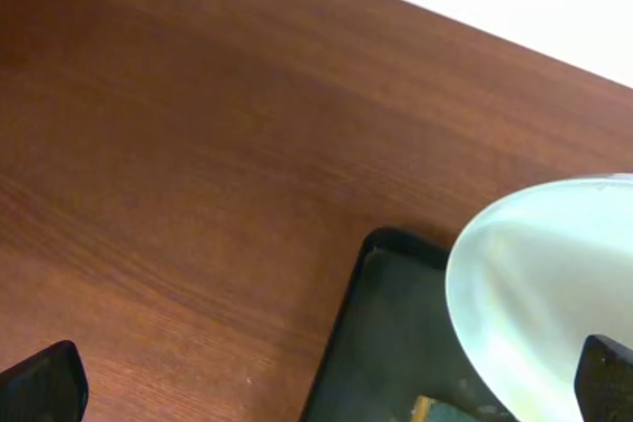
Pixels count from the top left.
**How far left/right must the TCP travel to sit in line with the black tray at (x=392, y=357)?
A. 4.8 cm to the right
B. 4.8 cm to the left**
A

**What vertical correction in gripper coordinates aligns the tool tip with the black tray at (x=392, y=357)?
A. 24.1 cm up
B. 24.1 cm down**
B

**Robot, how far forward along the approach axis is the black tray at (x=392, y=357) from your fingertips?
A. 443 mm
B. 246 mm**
B

